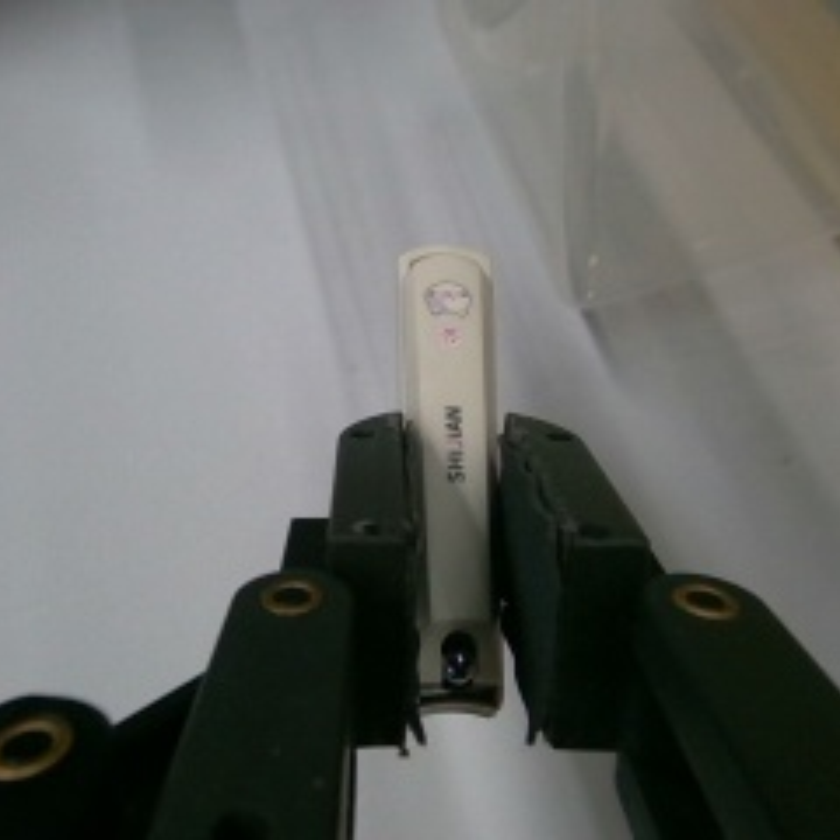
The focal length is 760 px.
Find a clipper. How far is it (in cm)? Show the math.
Pixel: (446, 337)
Opposite edges: (444, 249), (458, 707)
Size in the image = sqrt((458 - 444)^2 + (707 - 249)^2) = 458 px
Actual size ≈ 5.6 cm
Distance = focal length * actual size / size in the image = 760 * 5.6 / 458 = 9.3 cm
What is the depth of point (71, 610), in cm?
18.1
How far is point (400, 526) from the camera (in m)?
0.07
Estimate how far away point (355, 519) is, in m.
0.07
